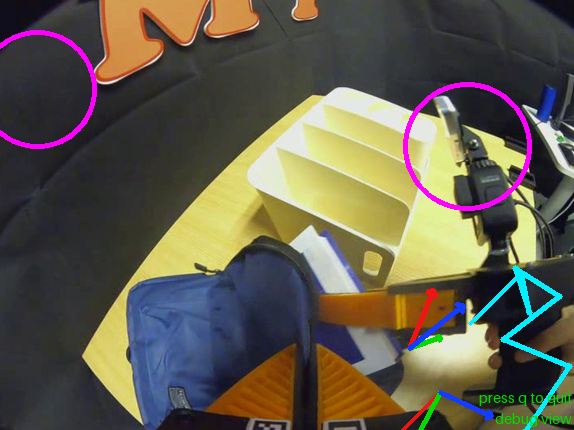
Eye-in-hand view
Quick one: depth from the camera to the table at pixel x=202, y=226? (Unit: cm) 57.3
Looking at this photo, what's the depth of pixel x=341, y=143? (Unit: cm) 44.1
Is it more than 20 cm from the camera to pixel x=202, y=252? Yep.
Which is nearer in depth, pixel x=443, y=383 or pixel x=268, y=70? pixel x=443, y=383
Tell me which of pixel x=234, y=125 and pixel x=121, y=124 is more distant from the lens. pixel x=234, y=125
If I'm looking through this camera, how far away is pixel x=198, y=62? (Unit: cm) 39.0
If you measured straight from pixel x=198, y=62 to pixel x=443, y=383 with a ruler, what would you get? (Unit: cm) 77.0
